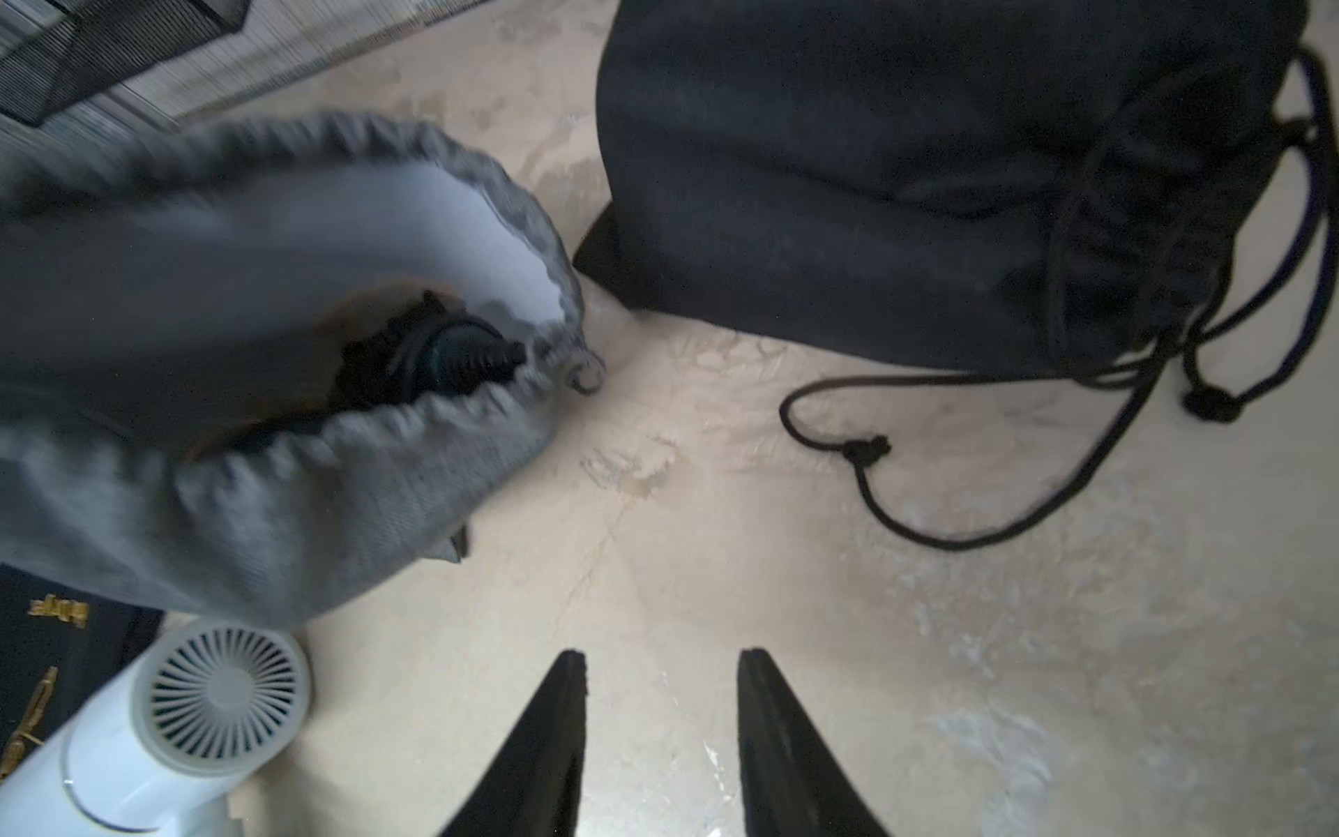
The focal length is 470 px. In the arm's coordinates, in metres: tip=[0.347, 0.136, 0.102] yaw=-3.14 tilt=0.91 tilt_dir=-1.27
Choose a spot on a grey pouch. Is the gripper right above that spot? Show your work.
Grey pouch: pixel (164, 530)
Spot straight below the gripper: (751, 656)
Gap right in the picture ~ -0.102 m
Gap up in the picture ~ 0.027 m
Picture right, in the arm's axes = (cos(yaw), sin(yaw)) = (cos(-3.14), sin(-3.14)) = (-1.000, -0.002)
Picture up, in the arm's axes = (-sin(yaw), cos(yaw)) = (0.002, -1.000)
Move = gap right * picture right + gap up * picture up = -0.102 * (-1.000, -0.002) + 0.027 * (0.002, -1.000) = (0.102, -0.027) m
Goal = tip + move = (0.347, 0.136) + (0.102, -0.027) = (0.449, 0.109) m
Distance to move = sqrt(0.102**2 + (-0.027)**2) = 0.106 m
Lined up (within 0.02 m)? 0.106 >= 0.02, so no
